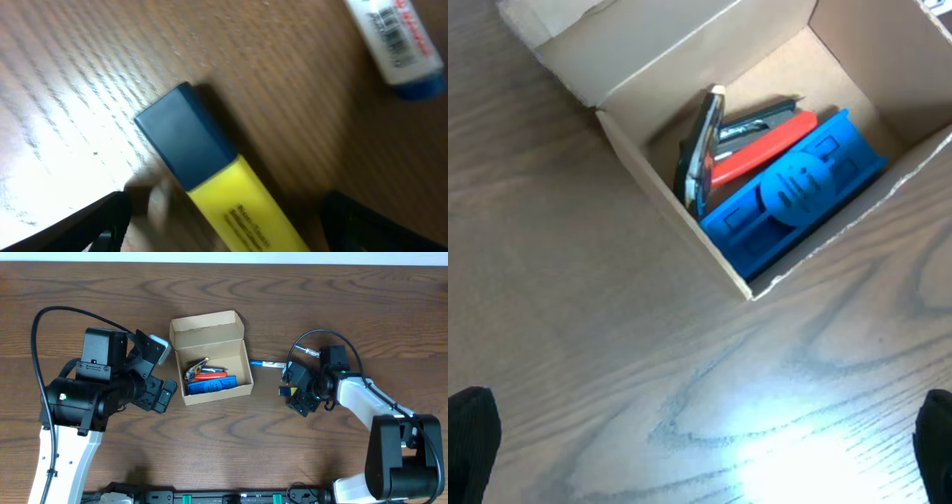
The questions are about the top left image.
the yellow highlighter seen at x=238, y=203 range from camera ... 81 millimeters
the point at x=200, y=113 range from camera ... 77 millimeters
the point at x=401, y=40 range from camera ... 77 millimeters
the point at x=337, y=101 range from camera ... 93 millimeters
the point at x=231, y=12 range from camera ... 90 millimeters
the point at x=385, y=135 range from camera ... 94 millimeters
